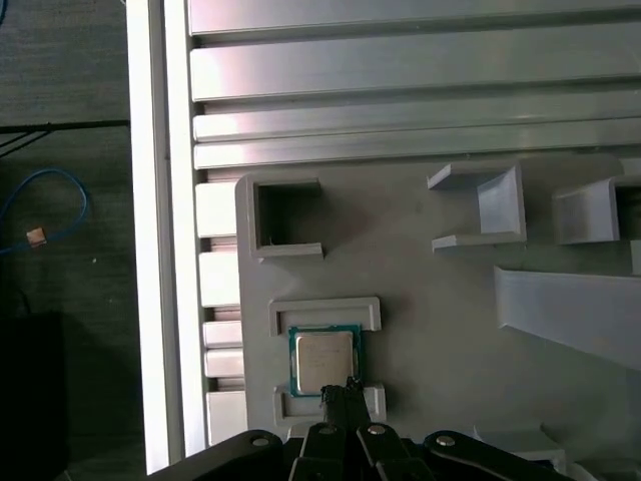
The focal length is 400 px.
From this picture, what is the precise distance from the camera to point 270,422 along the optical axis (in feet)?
0.713

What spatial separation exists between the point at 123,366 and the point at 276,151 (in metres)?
1.062

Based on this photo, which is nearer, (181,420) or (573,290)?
(573,290)

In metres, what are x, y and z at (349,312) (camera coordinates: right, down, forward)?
(0.015, 0.035, 0.209)

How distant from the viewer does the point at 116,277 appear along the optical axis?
3.573 feet

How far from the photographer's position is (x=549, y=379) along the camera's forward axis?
0.711 ft

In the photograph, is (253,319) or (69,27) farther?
(69,27)

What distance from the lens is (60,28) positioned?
3.667 ft

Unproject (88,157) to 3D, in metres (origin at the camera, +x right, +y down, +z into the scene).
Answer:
(-0.657, -0.248, 1.110)

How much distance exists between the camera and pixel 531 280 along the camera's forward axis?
0.185 meters

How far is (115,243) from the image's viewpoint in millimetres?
1095

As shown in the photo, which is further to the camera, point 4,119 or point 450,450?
point 4,119

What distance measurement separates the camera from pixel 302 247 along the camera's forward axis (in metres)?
0.182

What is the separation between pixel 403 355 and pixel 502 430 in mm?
68

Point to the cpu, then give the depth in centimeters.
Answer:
(323,359), 20.5 centimeters

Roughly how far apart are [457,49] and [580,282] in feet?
0.500

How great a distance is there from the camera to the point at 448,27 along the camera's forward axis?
23.1 centimetres

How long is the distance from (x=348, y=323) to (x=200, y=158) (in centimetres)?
12.6
